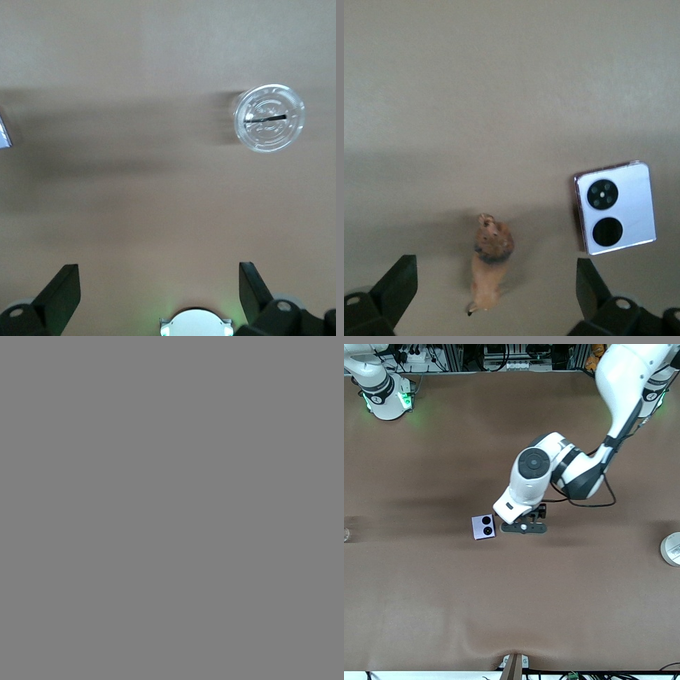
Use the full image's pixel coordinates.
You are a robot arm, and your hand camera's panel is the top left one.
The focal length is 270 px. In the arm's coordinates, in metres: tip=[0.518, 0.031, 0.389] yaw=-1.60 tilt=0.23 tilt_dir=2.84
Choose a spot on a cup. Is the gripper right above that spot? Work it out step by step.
Cup: pixel (268, 117)
Where the gripper would land: (182, 133)
Offset right in the picture ≈ 0.128 m
Offset up in the picture ≈ 0.051 m
Picture right, in the arm's axes = (cos(yaw), sin(yaw)) = (cos(-1.60), sin(-1.60)) = (-0.029, -1.000)
Picture up, in the arm's axes = (-sin(yaw), cos(yaw)) = (1.000, -0.029)
Move = offset right · picture right + offset up · picture up = 0.128 · (-0.029, -1.000) + 0.051 · (1.000, -0.029) = (0.047, -0.129) m
Goal = tip + move = (0.518, 0.031) + (0.047, -0.129) = (0.565, -0.098) m
Distance to move = √(0.047² + (-0.129)²) = 0.137 m
Lined up (within 0.02 m)? 0.137 ≥ 0.02, so no
